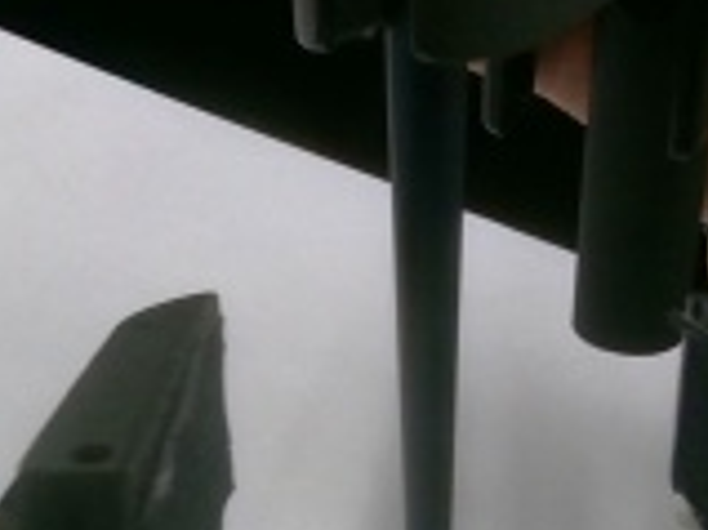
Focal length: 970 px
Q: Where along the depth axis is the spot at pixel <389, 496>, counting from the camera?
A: approx. 28.8 centimeters
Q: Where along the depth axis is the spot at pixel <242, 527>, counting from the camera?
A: approx. 25.7 centimeters
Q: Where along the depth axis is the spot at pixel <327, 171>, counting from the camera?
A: approx. 49.8 centimeters
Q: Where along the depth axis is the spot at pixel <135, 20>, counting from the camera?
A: approx. 94.6 centimeters
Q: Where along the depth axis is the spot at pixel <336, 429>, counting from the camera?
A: approx. 30.9 centimeters
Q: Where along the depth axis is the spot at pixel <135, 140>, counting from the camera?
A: approx. 45.7 centimeters
